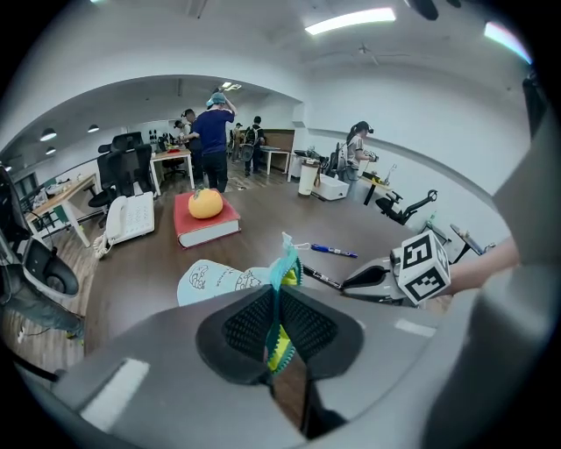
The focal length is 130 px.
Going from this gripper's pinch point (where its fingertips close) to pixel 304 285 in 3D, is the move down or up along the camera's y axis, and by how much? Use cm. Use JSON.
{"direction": "down", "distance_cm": 8.5}

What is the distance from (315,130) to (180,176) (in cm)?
381.6

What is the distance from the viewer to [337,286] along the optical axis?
264mm

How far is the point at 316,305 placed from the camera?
0.229 ft

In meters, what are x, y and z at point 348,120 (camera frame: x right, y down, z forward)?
(1.521, -2.158, 2.199)

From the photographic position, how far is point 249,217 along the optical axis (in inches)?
18.46

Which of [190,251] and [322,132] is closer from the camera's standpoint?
[190,251]

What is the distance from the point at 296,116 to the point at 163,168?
389.1 cm

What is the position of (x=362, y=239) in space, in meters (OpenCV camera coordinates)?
(0.311, 0.067, 0.430)

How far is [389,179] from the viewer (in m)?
2.03

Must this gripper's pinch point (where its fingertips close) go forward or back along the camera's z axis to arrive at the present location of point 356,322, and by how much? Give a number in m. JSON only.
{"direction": "back", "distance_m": 0.061}

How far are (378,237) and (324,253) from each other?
11.57 inches

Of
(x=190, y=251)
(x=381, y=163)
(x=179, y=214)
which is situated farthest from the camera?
(x=381, y=163)

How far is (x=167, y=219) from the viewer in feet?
1.29

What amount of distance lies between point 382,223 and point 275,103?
4705 millimetres

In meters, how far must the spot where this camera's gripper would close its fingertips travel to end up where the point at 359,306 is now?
0.06

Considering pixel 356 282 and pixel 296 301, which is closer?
pixel 296 301

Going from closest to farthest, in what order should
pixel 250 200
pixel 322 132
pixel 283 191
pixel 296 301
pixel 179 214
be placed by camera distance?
pixel 296 301, pixel 179 214, pixel 250 200, pixel 283 191, pixel 322 132

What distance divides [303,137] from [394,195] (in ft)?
8.72

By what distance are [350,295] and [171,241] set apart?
0.47 m

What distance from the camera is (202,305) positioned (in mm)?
67

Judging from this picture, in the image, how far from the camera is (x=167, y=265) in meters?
0.25

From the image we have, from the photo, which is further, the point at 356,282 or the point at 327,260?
the point at 327,260

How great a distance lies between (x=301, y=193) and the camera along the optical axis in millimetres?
699

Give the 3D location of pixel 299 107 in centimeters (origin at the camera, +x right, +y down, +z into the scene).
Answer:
(58.3, -299.6, 279.0)

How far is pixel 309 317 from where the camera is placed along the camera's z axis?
7.0cm

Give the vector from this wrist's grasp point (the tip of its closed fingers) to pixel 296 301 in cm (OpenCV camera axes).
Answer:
(0.6, 0.2, -2.7)
